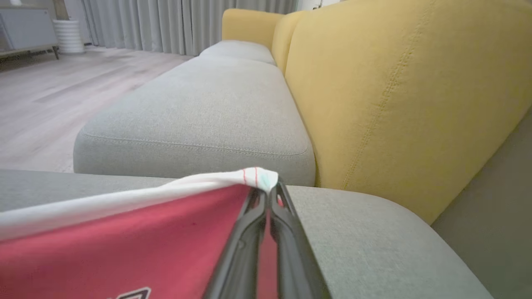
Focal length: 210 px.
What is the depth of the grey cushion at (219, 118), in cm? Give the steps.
Physical size ≈ 50.0 cm
Edges: (101, 112), (302, 123)
Size in the image = √((302 - 101)² + (123 - 112)²) = 201 px
Distance from the camera = focal length × physical size / size in the image = 210 × 50.0 / 201 = 52.2 cm
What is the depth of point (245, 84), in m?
0.75
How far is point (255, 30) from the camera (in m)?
2.25
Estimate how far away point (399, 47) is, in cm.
30.9
